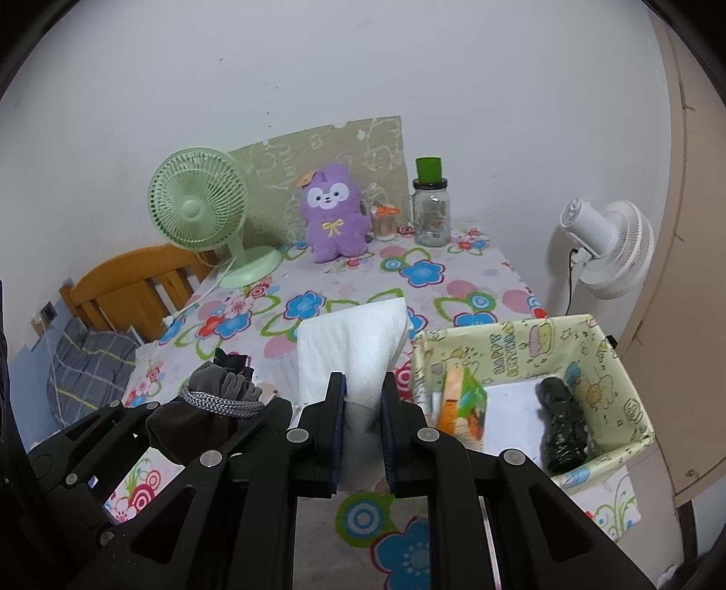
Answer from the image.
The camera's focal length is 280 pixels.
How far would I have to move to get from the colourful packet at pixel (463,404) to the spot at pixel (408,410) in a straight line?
Estimated: 15.1cm.

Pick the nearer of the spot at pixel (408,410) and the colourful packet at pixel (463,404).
Looks like the spot at pixel (408,410).

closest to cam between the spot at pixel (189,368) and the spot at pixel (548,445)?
The spot at pixel (548,445) is closer to the camera.

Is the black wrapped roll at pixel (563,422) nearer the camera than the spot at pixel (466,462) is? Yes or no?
no

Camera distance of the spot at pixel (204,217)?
Approximately 44.0cm.

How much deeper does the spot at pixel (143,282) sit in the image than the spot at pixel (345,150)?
My estimate is 16.1cm.

